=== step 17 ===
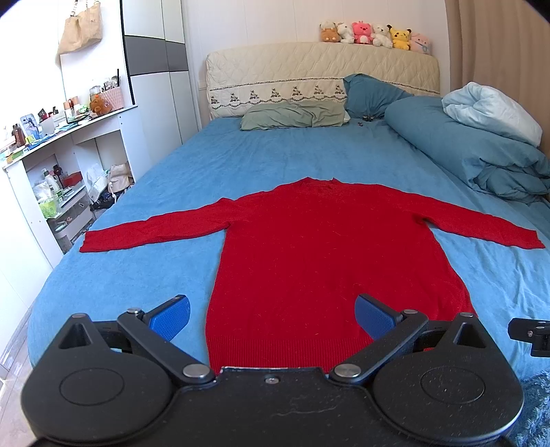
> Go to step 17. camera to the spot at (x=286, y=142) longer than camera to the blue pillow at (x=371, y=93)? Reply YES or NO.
NO
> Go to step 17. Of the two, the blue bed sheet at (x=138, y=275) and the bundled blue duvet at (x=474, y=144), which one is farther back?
the bundled blue duvet
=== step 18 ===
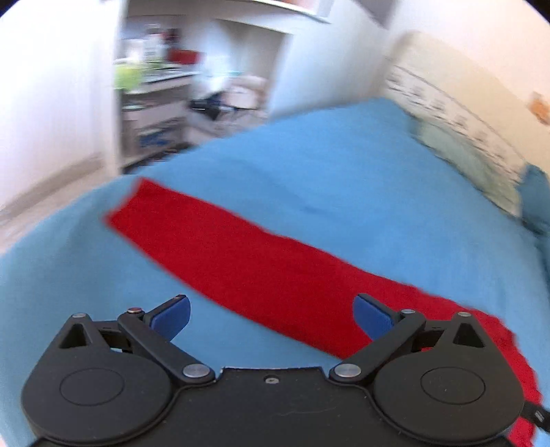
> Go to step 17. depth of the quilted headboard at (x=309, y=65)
149.4 cm
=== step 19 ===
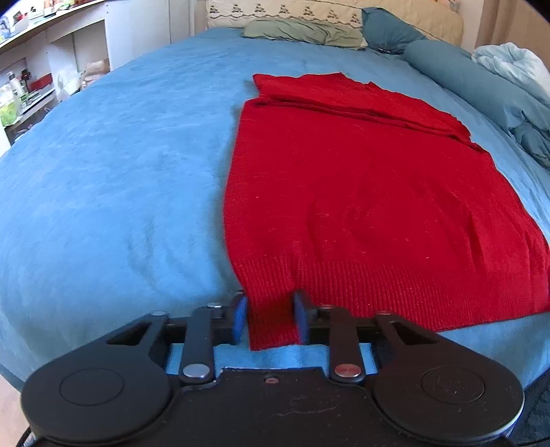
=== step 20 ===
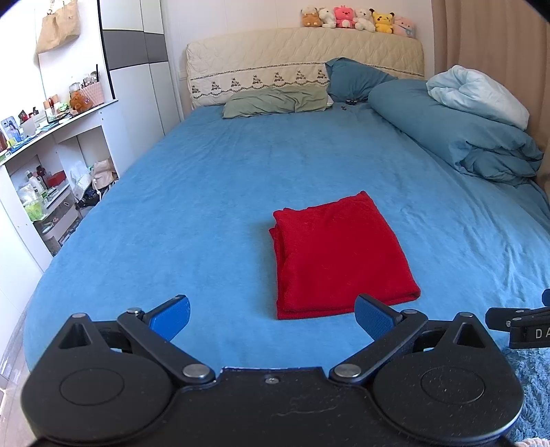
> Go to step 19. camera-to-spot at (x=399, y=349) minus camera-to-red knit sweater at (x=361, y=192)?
-16.8 cm
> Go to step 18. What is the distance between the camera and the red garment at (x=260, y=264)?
29.6 cm
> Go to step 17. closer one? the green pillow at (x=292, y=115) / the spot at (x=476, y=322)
the spot at (x=476, y=322)
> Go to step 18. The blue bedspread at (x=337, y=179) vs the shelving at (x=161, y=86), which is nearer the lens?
the blue bedspread
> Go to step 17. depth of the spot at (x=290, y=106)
139.7 cm
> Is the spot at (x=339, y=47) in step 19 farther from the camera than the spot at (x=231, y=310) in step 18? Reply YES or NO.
YES
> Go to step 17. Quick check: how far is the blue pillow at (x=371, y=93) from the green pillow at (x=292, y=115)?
61.4 cm
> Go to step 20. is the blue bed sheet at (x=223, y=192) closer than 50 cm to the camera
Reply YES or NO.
NO
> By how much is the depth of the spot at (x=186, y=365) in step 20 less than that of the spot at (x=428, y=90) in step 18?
101.2 cm
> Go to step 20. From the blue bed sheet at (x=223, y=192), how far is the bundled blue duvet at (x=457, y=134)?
73.7 cm
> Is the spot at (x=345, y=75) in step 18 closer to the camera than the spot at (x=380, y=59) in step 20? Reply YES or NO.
YES
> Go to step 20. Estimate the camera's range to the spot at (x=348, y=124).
106.3 cm
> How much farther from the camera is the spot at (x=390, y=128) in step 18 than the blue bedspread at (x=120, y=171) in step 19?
62.7 cm
